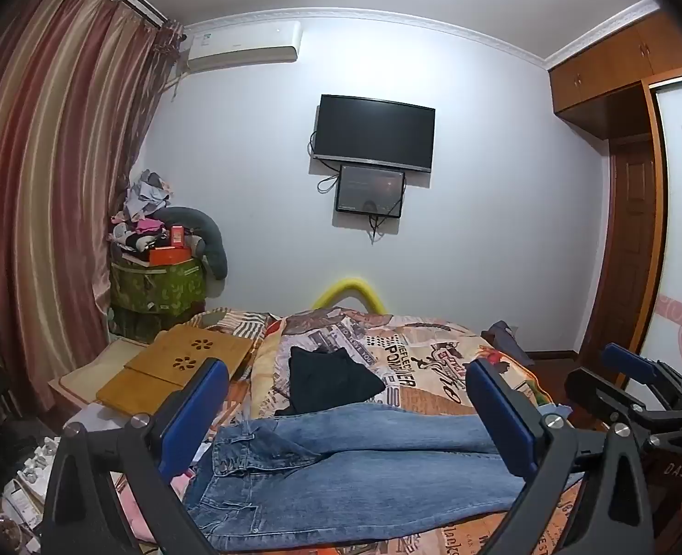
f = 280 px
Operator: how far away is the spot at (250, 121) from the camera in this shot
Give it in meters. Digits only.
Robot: 1.63
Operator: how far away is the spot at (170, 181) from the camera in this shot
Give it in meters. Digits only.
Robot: 1.70
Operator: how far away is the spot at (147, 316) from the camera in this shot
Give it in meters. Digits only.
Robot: 1.49
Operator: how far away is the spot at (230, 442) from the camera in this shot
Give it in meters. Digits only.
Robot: 0.43
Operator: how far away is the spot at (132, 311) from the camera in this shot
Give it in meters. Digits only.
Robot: 1.49
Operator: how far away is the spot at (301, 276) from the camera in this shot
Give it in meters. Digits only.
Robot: 1.84
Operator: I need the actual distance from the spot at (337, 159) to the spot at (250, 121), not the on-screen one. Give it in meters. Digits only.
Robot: 0.68
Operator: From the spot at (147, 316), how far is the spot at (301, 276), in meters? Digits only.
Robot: 1.07
